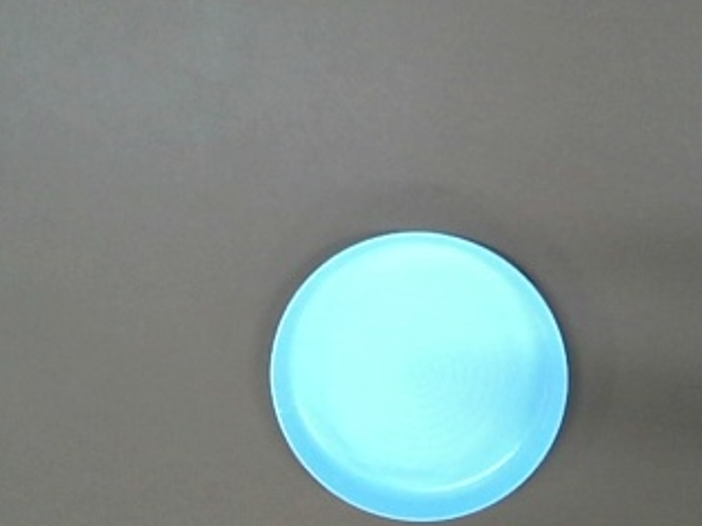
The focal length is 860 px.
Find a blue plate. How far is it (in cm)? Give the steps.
Location: (416, 349)
Opposite edges: (272, 377), (567, 377)
Size in the image = 567 - 272 = 295 px
True size ≈ 18.6 cm
Depth = focal length × true size / size in the image = 860 × 18.6 / 295 = 54.2 cm
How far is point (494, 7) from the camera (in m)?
0.52
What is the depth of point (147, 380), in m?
0.57
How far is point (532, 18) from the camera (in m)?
0.52
